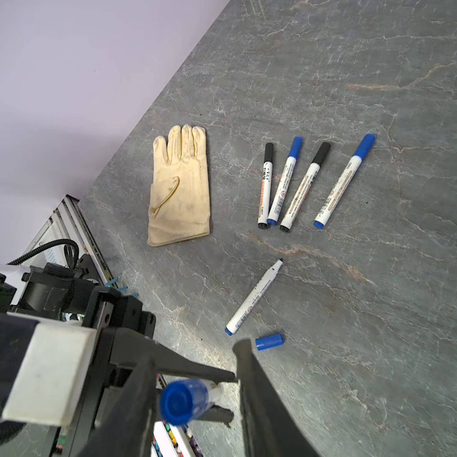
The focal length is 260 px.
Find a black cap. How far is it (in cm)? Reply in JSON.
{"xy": [323, 149], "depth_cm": 37.3}
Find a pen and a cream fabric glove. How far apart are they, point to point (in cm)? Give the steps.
Pen: at (321, 219), depth ≈ 34.1 cm
Cream fabric glove: at (179, 213), depth ≈ 47.8 cm
Offset across the image ≈ 19.9 cm
Depth offset = 47.8 - 34.1 = 13.7 cm
Total distance = √(offset across the image² + depth offset²) = √(19.9² + 13.7²) = 24.2 cm
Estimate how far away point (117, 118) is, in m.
0.659
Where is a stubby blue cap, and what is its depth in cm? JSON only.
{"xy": [267, 341], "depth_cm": 32.6}
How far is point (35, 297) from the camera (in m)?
0.397
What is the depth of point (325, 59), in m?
0.434
